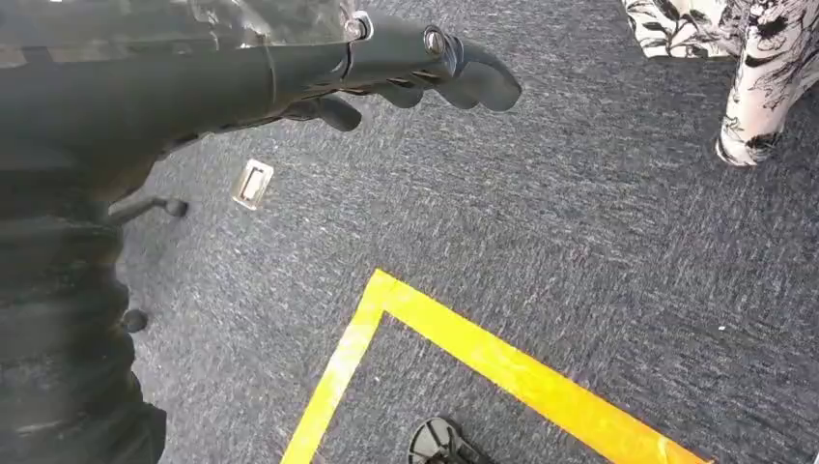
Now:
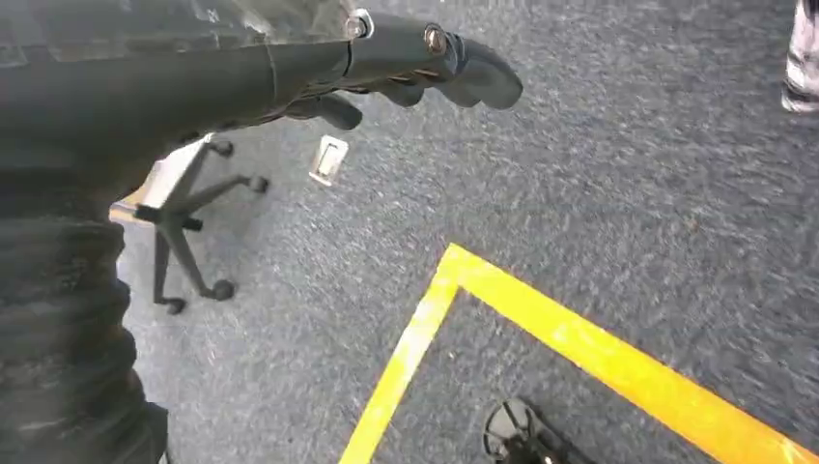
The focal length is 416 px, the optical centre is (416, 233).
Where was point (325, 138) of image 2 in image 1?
[251, 162]
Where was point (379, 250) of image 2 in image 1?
[305, 276]
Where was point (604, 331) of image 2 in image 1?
[515, 349]
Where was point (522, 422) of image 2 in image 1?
[444, 440]
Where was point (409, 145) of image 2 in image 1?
[335, 172]
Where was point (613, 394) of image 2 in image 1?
[524, 407]
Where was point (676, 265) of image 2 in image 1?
[574, 287]
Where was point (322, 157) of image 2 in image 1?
[246, 181]
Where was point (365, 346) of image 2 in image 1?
[291, 374]
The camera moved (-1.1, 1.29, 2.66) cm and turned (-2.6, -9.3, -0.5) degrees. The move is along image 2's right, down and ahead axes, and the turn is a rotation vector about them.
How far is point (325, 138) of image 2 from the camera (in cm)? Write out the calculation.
Same point in image 1: (251, 162)
Lens distortion: small
Corrected for the turn = (251, 162) rotated by (2.6, 9.3, 0.5) degrees = (325, 145)
Disparity in y = 145 - 138 = 7 px, too small to triangulate
Depth ~ 106.7 cm
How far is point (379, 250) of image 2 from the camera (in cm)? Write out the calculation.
Same point in image 1: (305, 276)
Lens distortion: small
Corrected for the turn = (305, 276) rotated by (2.6, 9.3, 0.5) degrees = (375, 255)
Disparity in y = 255 - 250 = 5 px, too small to triangulate
Depth ~ 84.6 cm
